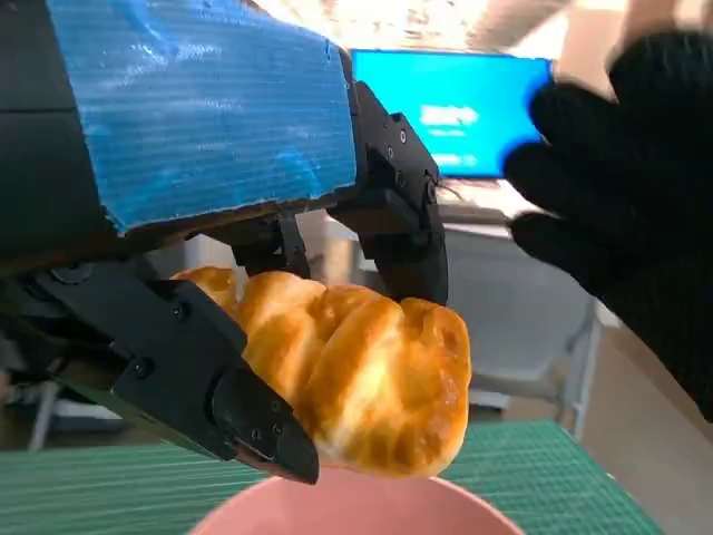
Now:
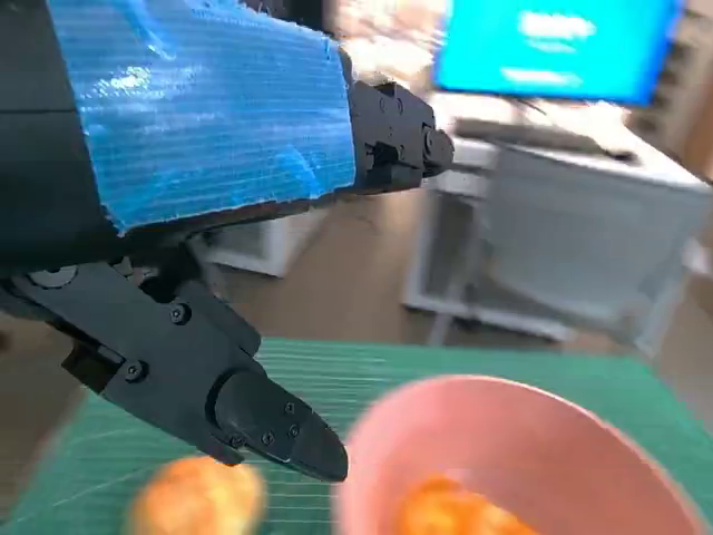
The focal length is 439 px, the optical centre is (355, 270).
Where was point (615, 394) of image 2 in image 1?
[531, 462]
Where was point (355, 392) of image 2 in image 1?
hidden
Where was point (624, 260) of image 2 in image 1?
[543, 322]
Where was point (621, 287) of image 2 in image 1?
[545, 349]
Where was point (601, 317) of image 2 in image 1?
[533, 381]
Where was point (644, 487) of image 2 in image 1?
out of view
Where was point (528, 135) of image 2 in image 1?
[437, 211]
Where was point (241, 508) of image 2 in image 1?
out of view
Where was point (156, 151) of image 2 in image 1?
on the gripper
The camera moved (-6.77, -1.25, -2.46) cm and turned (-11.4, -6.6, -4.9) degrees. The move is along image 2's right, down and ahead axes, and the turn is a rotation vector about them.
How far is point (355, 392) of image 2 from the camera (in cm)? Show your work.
In image 1: hidden, so can't triangulate
Estimated depth ≈ 43.2 cm
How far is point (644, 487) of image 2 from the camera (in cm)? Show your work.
In image 1: out of view, so can't triangulate
Estimated depth ≈ 26.8 cm
